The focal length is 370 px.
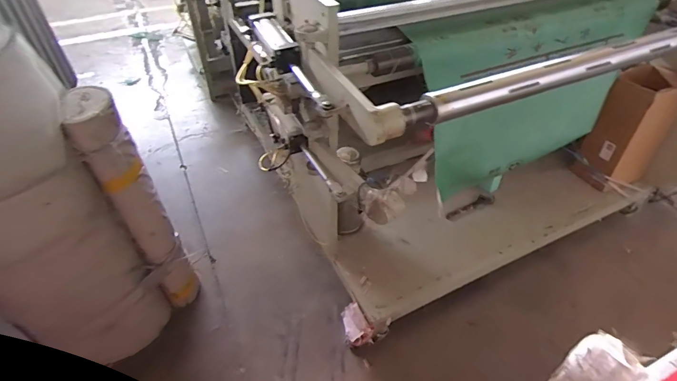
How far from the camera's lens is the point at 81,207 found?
100.6 cm

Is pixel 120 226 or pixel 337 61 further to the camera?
pixel 120 226

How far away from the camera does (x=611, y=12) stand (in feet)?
4.648

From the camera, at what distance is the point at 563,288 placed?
1716mm

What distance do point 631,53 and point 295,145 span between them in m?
1.006

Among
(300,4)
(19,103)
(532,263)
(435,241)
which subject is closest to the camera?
(19,103)

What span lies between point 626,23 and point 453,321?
1.410 m

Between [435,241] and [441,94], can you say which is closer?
[441,94]

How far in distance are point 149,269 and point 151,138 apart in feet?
4.163

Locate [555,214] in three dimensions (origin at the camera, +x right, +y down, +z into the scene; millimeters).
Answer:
(995, 110, 1708)

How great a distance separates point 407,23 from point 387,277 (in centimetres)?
92.5

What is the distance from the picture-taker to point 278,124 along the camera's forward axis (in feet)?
4.245

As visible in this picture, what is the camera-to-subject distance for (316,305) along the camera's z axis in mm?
1646

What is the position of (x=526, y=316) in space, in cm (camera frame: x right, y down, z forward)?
(87.0, 58.2, 172.4)

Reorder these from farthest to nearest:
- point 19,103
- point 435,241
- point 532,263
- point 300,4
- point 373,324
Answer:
point 532,263 > point 435,241 > point 373,324 > point 300,4 > point 19,103

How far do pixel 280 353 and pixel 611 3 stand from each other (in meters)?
1.836

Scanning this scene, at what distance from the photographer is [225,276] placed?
1.779 meters

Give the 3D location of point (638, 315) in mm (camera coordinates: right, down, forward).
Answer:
(1247, 520, 1552)

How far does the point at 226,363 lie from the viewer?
4.547 feet

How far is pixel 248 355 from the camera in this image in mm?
1420

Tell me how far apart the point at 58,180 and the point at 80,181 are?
70mm

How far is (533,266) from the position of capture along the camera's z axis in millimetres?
1779

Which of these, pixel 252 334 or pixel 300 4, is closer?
pixel 300 4
